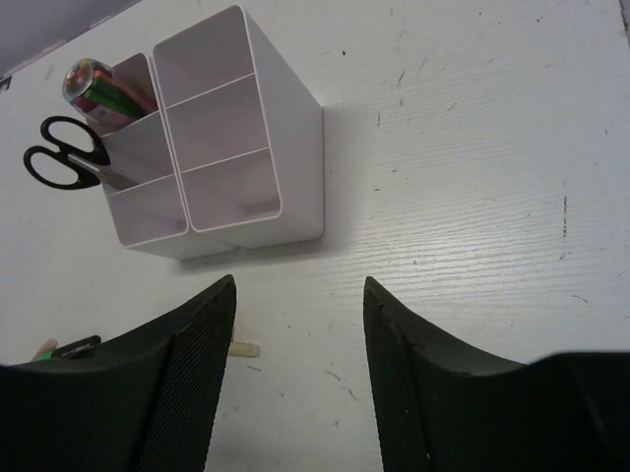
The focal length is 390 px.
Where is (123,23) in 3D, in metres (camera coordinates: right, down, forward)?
(-0.316, -0.361, 0.628)

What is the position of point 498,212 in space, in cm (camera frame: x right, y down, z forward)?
(13.7, -2.2, 28.6)

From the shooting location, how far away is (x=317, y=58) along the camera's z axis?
1.341 feet

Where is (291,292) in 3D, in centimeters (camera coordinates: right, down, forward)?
(-2.1, 4.6, 35.4)

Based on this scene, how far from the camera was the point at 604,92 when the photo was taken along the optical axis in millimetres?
272

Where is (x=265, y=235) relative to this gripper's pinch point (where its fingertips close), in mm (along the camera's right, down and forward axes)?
(-38, -22, 191)

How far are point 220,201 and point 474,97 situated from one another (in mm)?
241

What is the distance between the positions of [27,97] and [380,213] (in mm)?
777

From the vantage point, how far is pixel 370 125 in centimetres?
35.7

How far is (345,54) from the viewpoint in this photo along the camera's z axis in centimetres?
39.2

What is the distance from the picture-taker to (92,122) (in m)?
0.346

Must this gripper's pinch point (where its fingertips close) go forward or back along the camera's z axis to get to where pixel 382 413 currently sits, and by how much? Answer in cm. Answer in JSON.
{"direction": "back", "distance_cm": 4.4}

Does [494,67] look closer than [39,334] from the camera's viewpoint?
Yes

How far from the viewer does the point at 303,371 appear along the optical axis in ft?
1.082

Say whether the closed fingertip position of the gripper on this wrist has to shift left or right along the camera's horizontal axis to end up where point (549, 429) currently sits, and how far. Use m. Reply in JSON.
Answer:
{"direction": "right", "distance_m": 0.029}

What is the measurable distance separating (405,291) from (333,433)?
12.6 centimetres

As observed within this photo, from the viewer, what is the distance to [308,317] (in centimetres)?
33.9

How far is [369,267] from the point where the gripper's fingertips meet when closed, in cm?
18.2

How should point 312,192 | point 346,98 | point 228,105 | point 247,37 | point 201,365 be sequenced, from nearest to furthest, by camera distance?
1. point 201,365
2. point 247,37
3. point 228,105
4. point 312,192
5. point 346,98

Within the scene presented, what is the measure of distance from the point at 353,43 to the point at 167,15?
0.345m

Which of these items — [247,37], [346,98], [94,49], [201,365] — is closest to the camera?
[201,365]

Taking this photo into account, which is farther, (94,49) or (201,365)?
(94,49)

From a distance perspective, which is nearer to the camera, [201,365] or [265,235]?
[201,365]

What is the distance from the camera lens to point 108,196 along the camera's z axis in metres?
0.369

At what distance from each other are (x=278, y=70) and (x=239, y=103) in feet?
0.133

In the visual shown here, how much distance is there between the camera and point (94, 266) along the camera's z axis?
0.504 metres

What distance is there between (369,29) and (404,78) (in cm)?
7.6
